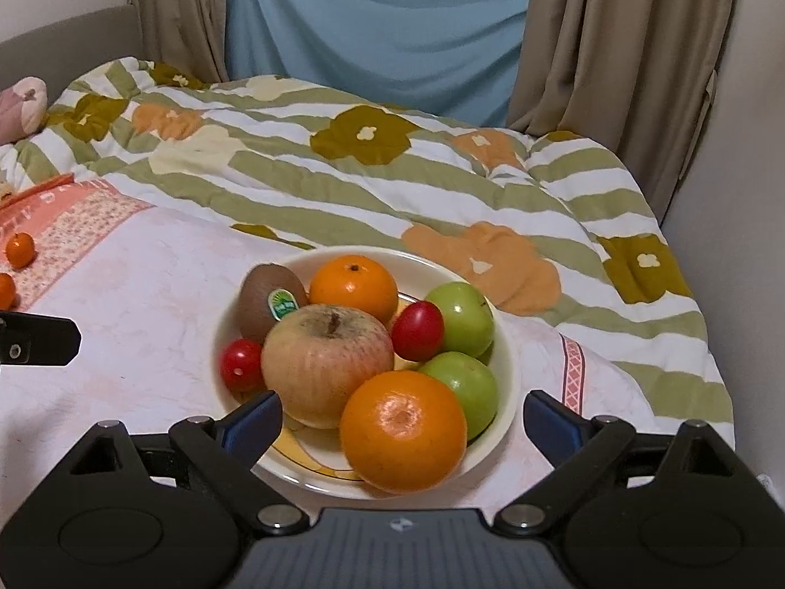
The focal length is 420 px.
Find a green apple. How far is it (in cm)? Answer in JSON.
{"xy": [466, 375], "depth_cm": 22.2}
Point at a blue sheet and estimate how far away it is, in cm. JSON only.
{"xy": [416, 31], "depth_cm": 123.6}
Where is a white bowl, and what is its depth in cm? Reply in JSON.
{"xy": [416, 275], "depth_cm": 32.3}
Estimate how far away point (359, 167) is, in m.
0.850
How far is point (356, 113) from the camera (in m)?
0.996
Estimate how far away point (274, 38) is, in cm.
133.4
